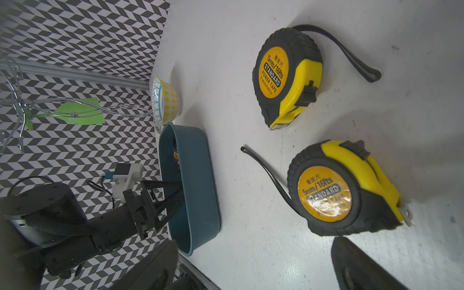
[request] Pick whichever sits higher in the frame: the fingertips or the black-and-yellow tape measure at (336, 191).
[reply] The black-and-yellow tape measure at (336, 191) is higher in the frame.
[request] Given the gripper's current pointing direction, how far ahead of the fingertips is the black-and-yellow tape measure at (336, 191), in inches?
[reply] Roughly 1.1 in.
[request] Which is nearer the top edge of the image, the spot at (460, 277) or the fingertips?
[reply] The fingertips are closer to the top edge than the spot at (460, 277).
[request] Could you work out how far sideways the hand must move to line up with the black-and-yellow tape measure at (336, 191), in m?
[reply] Looks like 0.061 m to the right.
